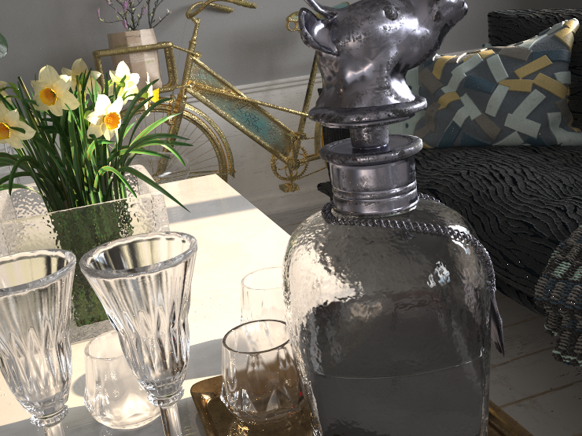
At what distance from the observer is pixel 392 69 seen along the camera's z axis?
44 cm

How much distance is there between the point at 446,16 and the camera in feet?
1.45

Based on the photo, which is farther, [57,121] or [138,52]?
[138,52]

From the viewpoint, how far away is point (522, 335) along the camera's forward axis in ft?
5.96

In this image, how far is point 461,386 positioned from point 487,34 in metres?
3.16

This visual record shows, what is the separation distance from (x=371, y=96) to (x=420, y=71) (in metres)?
1.89

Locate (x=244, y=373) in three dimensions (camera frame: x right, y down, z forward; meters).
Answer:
(-0.04, 0.14, 0.63)

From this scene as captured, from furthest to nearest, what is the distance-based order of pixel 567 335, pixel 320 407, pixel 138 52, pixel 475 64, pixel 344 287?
pixel 138 52, pixel 475 64, pixel 567 335, pixel 320 407, pixel 344 287

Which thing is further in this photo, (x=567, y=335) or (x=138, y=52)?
(x=138, y=52)

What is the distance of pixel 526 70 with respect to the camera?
203 centimetres

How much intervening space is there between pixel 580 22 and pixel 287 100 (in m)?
1.35

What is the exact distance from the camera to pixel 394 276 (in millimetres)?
434

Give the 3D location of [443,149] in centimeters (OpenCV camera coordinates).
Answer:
(47, -21, 214)

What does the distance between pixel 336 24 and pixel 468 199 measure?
1.41 m

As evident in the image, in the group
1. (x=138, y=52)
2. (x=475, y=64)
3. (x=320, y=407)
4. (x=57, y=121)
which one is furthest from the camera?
(x=138, y=52)

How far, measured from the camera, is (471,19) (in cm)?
329

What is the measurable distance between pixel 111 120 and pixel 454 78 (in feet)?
4.97

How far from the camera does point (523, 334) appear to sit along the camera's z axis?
71.8 inches

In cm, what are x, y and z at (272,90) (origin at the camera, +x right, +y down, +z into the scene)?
(-8, -56, 307)

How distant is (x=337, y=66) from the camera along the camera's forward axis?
446 millimetres

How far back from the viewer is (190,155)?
3018 millimetres

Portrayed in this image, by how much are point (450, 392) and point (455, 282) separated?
0.07m
